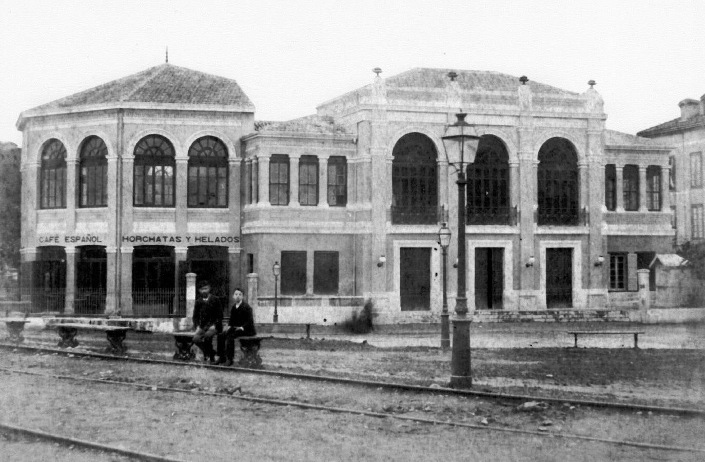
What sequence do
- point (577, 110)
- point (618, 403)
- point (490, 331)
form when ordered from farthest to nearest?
point (577, 110) → point (490, 331) → point (618, 403)

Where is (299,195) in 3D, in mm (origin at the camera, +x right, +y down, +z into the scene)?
(-2030, -1363, 33500)

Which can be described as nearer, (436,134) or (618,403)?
(618,403)

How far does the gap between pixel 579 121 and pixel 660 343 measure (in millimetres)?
13068

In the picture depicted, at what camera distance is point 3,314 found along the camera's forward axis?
32750 millimetres

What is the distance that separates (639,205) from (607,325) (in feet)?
24.6

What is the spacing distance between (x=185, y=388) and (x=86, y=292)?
18662mm

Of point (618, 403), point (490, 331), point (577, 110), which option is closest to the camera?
point (618, 403)

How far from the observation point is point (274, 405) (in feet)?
43.9

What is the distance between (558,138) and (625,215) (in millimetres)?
4626

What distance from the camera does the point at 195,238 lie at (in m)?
33.4

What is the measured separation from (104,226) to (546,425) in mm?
24315

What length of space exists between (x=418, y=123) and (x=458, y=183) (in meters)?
19.8

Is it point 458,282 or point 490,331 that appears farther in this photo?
point 490,331

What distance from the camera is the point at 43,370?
58.3ft

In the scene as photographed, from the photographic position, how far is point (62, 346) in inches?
885

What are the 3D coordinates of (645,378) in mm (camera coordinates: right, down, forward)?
(5721, 2873, 17125)

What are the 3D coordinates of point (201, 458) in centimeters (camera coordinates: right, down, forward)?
(-168, 253, 975)

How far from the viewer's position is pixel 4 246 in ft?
138

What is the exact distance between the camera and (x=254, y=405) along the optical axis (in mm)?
13328

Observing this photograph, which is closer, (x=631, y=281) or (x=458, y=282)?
(x=458, y=282)

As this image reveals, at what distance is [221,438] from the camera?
10.8 metres

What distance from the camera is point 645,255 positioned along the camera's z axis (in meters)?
37.6
